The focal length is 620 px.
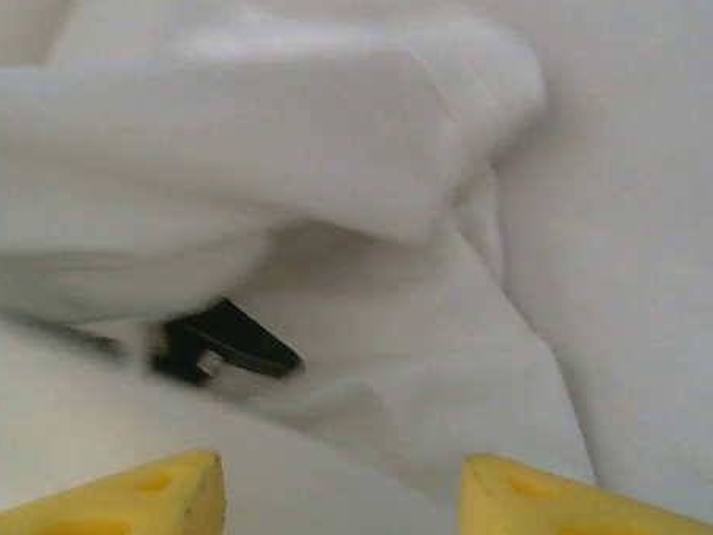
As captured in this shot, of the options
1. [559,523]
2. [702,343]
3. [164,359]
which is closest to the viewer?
[559,523]

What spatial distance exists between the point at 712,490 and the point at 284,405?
0.156 m

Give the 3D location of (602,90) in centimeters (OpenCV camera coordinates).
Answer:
(10.5, -7.6, 26.8)

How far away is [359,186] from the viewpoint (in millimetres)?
220

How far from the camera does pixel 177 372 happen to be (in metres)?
0.248

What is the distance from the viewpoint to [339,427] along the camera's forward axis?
0.844 ft

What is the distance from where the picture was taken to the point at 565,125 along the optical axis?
27.2 cm

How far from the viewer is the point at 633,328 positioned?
23.4 cm

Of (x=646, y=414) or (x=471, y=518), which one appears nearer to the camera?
(x=471, y=518)

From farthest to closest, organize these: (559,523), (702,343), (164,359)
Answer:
(164,359) → (702,343) → (559,523)

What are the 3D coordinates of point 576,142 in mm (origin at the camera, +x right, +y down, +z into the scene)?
(94, -53, 267)

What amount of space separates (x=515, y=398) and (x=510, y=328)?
1.08 inches

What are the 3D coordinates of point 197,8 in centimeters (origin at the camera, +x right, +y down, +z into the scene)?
(-12.3, -20.0, 46.9)

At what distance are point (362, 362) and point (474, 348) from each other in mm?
46

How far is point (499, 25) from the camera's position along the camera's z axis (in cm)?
30.6

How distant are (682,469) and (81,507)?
204mm

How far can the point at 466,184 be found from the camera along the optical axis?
0.275 m

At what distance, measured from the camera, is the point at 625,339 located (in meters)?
0.234

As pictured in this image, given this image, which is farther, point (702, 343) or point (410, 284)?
point (410, 284)

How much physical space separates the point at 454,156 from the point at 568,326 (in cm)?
8.1

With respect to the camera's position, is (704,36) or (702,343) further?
(704,36)

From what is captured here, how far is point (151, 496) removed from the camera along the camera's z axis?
0.076 metres
